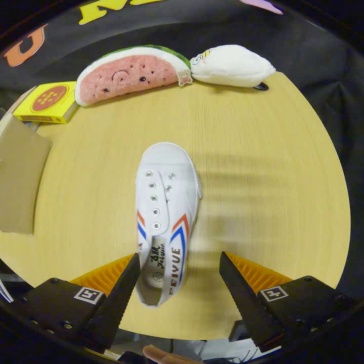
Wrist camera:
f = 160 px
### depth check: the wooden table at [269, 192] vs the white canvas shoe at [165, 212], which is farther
wooden table

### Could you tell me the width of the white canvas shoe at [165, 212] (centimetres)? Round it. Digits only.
7

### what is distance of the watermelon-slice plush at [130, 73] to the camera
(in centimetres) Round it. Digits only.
26

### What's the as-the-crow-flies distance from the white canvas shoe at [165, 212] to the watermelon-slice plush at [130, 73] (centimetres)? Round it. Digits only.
34

